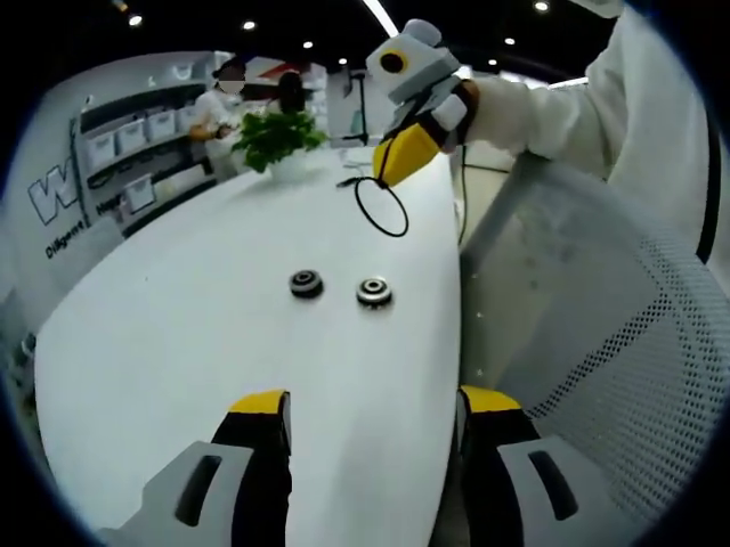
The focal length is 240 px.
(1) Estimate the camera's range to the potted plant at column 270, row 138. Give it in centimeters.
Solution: approximately 68.8 cm
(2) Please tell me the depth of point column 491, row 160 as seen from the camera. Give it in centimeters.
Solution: approximately 458.8 cm
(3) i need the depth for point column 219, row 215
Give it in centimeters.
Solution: approximately 60.9 cm
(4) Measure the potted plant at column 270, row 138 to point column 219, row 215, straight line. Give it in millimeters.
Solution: approximately 328 mm
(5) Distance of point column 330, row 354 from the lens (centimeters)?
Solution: approximately 22.8 cm
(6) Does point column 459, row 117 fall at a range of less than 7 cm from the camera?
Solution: no
